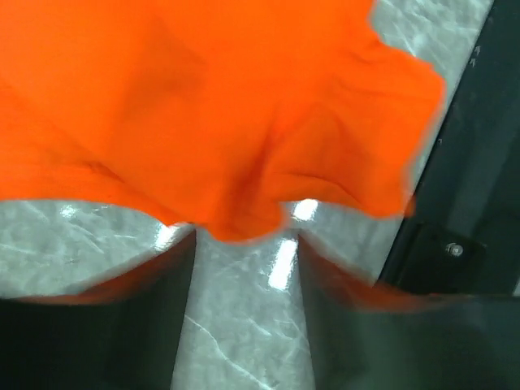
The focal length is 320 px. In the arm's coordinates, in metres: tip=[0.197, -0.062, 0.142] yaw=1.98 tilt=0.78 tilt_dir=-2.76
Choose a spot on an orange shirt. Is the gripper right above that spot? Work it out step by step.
Orange shirt: at (203, 106)
Going straight down, the gripper lands at: (249, 203)
Gap right in the image: about -0.038 m
Gap up in the image: about 0.081 m
Image right, in the arm's axes = (cos(yaw), sin(yaw)) = (cos(1.98), sin(1.98)) = (-0.398, 0.917)
Image up, in the arm's axes = (-sin(yaw), cos(yaw)) = (-0.917, -0.398)
Move = gap right * image right + gap up * image up = -0.038 * (-0.398, 0.917) + 0.081 * (-0.917, -0.398) = (-0.059, -0.067) m
Target = tip + move = (0.197, -0.062) + (-0.059, -0.067) = (0.138, -0.129) m
Length of the move = sqrt((-0.059)^2 + (-0.067)^2) = 0.089 m
Lined up (within 0.02 m)? 0.089 >= 0.02, so no
